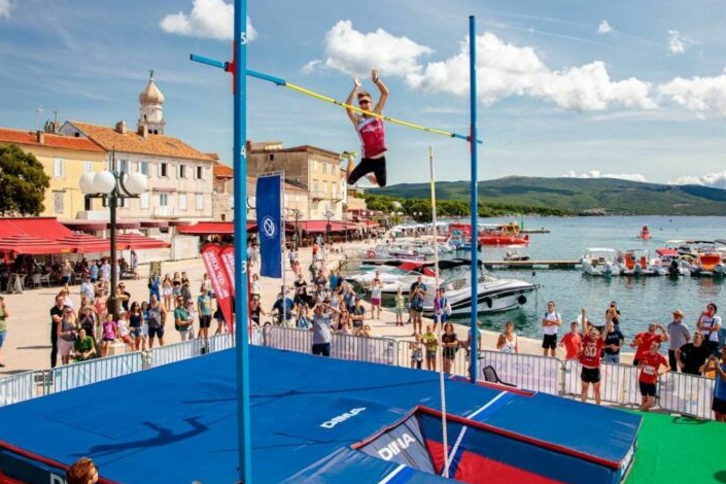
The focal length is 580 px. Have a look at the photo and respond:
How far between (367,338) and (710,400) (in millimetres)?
7016

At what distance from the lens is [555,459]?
6607 mm

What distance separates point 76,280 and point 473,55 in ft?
90.2

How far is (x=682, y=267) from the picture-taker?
4771cm

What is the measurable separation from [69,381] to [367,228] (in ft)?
228

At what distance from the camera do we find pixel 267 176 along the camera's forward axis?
11350 millimetres

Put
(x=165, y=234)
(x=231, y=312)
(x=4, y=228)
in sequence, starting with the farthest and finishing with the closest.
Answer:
(x=165, y=234) → (x=4, y=228) → (x=231, y=312)

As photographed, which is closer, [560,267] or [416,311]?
[416,311]

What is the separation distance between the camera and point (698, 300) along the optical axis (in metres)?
36.8

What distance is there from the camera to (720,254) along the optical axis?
49.7m

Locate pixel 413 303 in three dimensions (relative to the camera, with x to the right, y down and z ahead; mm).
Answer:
(1715, 2082, 19583)

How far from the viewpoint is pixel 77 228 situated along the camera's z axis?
41.6m

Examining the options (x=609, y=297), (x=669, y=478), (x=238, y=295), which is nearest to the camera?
(x=238, y=295)

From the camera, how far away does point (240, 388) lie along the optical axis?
502 centimetres

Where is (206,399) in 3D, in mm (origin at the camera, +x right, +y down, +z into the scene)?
(-2212, 2219, 8153)

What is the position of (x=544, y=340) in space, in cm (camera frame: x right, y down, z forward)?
(479, 260, 1522)

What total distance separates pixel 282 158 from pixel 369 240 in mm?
15157

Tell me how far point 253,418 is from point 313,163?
6156 centimetres

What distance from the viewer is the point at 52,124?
52075 millimetres

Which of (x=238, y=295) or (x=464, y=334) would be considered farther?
(x=464, y=334)

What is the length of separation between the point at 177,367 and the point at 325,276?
2055cm

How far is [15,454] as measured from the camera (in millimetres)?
6355
